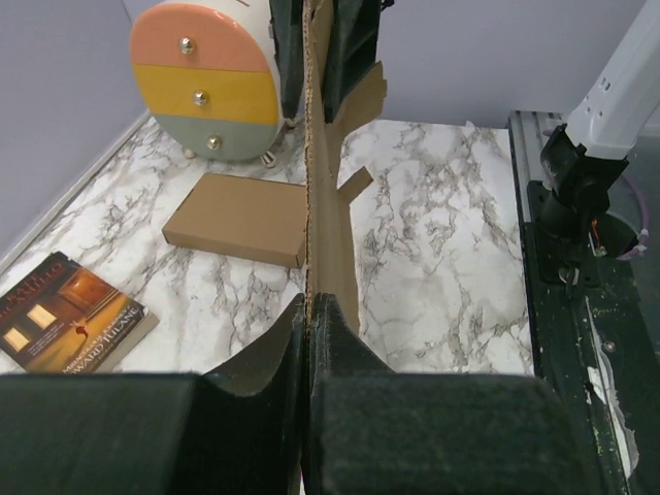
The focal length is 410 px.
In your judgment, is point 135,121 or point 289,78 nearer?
point 289,78

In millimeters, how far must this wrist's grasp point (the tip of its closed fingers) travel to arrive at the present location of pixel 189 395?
117

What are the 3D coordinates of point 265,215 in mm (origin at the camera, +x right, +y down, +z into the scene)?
(-97, -54, 573)

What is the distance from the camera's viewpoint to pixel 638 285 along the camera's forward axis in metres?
0.503

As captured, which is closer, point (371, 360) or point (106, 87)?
point (371, 360)

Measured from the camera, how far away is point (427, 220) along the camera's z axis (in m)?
0.599

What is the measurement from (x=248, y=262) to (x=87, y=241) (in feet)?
0.841

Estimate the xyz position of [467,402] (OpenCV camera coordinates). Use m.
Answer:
(0.011, 0.012, 0.032)

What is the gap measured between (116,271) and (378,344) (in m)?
0.376

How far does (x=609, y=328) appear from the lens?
1.527 feet

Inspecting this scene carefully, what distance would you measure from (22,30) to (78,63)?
98 mm

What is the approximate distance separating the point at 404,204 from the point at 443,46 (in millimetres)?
315

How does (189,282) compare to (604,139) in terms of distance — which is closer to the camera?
(604,139)

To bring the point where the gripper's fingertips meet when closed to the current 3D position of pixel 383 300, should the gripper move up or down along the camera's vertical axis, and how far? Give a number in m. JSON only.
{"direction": "down", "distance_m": 0.041}

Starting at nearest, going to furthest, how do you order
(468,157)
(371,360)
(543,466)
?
(543,466) → (371,360) → (468,157)

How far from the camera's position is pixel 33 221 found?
632 millimetres

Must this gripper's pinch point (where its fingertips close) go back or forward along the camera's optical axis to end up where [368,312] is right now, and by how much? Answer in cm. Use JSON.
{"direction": "forward", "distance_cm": 34.9}

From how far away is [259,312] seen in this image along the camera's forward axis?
0.505 m

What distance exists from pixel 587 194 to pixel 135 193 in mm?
658

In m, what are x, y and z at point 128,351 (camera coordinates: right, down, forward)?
(-0.243, 0.116, 0.475)

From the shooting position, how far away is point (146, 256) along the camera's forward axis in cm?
57.6

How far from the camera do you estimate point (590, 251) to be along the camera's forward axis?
53.5 centimetres

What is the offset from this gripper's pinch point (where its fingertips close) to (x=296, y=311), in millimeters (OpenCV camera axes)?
(-4, -1, -28)

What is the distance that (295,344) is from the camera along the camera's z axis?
9.5 centimetres

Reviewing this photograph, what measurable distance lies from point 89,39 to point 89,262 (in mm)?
411

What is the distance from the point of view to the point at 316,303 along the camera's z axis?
0.130 metres

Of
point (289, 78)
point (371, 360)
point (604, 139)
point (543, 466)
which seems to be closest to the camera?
point (543, 466)
